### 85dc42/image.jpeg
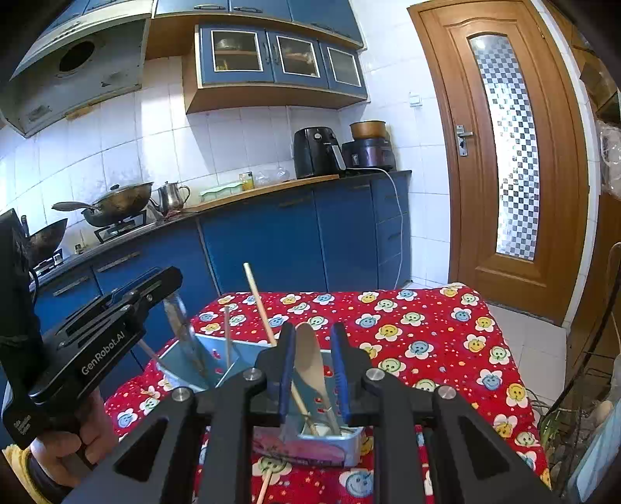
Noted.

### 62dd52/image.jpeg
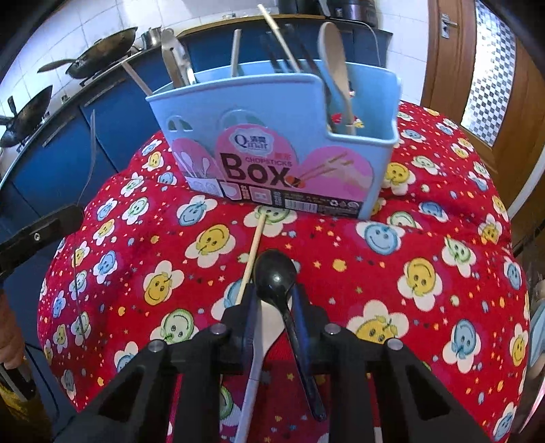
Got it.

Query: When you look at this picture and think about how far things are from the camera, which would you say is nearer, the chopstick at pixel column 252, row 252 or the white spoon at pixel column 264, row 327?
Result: white spoon
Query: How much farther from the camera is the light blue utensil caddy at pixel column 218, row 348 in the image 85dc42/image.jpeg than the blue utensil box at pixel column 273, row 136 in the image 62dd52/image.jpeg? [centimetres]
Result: 10.4
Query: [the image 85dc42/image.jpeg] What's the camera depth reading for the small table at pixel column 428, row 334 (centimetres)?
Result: 31.1
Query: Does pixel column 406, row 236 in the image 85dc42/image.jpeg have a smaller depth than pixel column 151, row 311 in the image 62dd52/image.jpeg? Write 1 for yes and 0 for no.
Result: 0
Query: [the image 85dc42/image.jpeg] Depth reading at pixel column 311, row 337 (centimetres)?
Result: 17.5
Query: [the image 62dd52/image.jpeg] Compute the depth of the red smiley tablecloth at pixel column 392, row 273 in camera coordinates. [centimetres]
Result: 12.4
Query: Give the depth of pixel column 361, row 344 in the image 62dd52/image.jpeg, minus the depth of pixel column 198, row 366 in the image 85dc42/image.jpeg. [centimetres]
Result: -15.7
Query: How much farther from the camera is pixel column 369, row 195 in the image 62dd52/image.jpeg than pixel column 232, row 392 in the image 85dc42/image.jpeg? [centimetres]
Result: 7.0
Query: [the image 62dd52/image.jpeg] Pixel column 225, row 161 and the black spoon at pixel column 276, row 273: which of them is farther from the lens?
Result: pixel column 225, row 161
